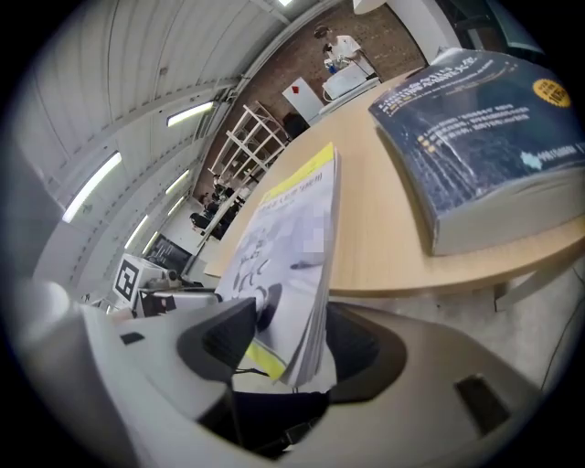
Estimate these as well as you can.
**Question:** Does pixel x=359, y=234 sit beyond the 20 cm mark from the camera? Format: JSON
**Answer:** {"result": false}

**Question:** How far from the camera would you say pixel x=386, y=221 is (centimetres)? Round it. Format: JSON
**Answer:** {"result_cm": 9}

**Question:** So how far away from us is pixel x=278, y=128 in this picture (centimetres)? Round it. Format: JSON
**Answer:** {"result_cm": 332}

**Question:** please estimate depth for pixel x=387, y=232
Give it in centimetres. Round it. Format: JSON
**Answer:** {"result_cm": 9}

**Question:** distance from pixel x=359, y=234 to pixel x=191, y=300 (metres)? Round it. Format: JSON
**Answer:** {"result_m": 0.22}

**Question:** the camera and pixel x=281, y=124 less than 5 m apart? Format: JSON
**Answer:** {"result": true}

